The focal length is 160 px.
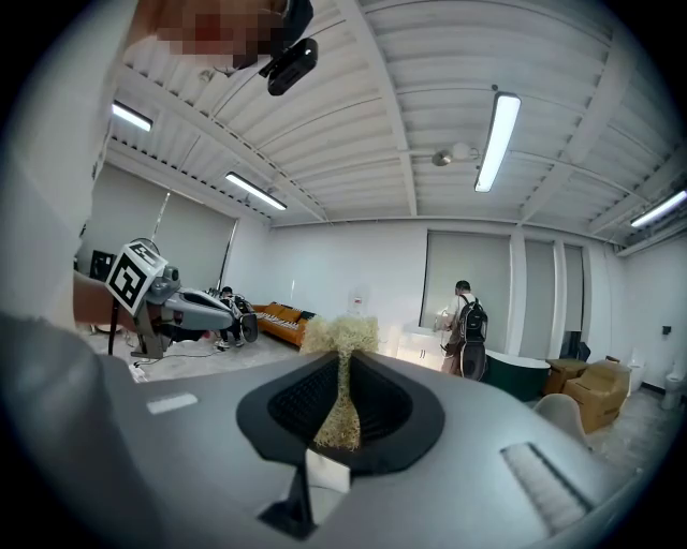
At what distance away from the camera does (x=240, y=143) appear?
5.069 ft

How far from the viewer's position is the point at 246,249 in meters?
3.724

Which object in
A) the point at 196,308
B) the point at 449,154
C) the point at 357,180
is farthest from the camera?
the point at 357,180

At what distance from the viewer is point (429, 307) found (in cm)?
248.8

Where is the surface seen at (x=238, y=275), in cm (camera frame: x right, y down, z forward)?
(-268.2, 7.8, 359.6)

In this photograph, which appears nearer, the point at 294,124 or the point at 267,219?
the point at 294,124

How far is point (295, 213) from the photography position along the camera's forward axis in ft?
12.271

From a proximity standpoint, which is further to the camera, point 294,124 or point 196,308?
point 294,124

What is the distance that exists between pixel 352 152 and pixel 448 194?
4.968 feet

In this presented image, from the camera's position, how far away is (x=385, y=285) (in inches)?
110.06

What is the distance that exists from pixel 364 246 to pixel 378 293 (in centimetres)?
94.3

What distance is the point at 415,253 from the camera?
2.677 meters

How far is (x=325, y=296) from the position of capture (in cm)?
325.1

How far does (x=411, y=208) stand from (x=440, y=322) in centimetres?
189.0

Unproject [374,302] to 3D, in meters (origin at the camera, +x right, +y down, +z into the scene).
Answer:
(0.481, 0.551, 2.825)

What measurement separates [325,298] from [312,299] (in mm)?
322

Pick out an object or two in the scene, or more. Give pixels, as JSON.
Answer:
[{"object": "sponge", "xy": [340, 336]}]

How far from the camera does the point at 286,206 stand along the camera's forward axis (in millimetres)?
2654
